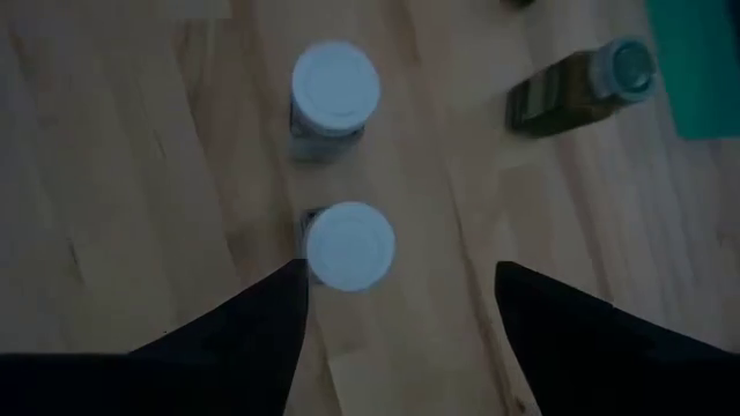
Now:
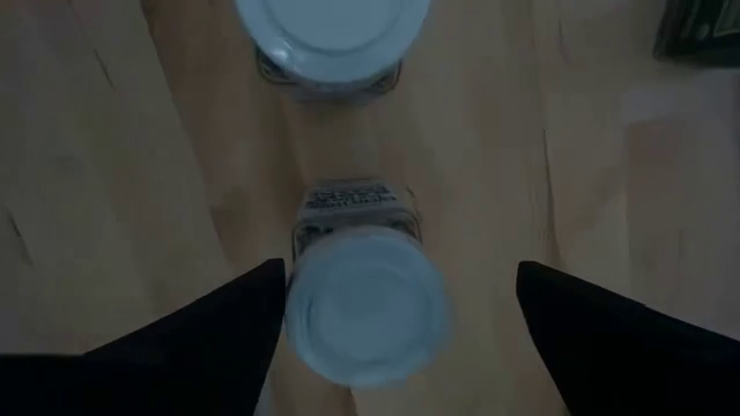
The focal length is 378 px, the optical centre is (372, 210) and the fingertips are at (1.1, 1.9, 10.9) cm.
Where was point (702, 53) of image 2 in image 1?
[530, 128]
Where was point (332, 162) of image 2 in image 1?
[313, 200]
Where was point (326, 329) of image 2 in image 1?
[325, 253]
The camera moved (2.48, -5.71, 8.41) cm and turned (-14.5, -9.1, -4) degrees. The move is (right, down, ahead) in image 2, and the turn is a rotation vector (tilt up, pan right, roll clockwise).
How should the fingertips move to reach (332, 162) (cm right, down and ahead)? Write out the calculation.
Same point in image 1: (313, 200)
Lens distortion: small
With the camera's turn undone = (313, 200) rotated by (14.5, 9.1, 4) degrees = (377, 100)
Parallax in y = 100 - 162 = -62 px
Pixels from centre = 100 - 210 = -110 px
Depth = (focal length * move down - pixels from centre * move ahead) / parallax = (378 * (-5.71) - (-110) * 8.41) / (-62) = (-2158.38 - (-925.1)) / (-62) = -1233.28 / (-62) = 19.9 cm
Right of the camera = (x - centre x) * depth / focal length = (332 - 372) * 19.9 / 378 = -2.1 cm
Down from the camera = (y - centre y) * depth / focal length = (162 - 210) * 19.9 / 378 = -2.5 cm
From the fingertips = (right, down, depth) - fingertips = (-2.1, -2.5, 19.9) - (1.1, 1.9, 10.9) = (-3.2, -4.4, 9.0) cm
If I closed now, would that point be between the fingertips? no
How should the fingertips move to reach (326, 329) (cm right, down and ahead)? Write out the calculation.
Same point in image 1: (325, 253)
Lens distortion: small
With the camera's turn undone = (325, 253) rotated by (14.5, 9.1, 4) degrees = (386, 155)
Parallax in y = 155 - 329 = -174 px
Pixels from centre = 155 - 210 = -55 px
Depth = (focal length * move down - pixels from centre * move ahead) / parallax = (378 * (-5.71) - (-55) * 8.41) / (-174) = (-2158.38 - (-462.55)) / (-174) = -1695.83 / (-174) = 9.7 cm
Right of the camera = (x - centre x) * depth / focal length = (326 - 372) * 9.7 / 378 = -1.2 cm
Down from the camera = (y - centre y) * depth / focal length = (329 - 210) * 9.7 / 378 = 3.1 cm
From the fingertips = (right, down, depth) - fingertips = (-1.2, 3.1, 9.7) - (1.1, 1.9, 10.9) = (-2.3, 1.2, -1.2) cm
If I closed now, would that point be between the fingertips? maybe
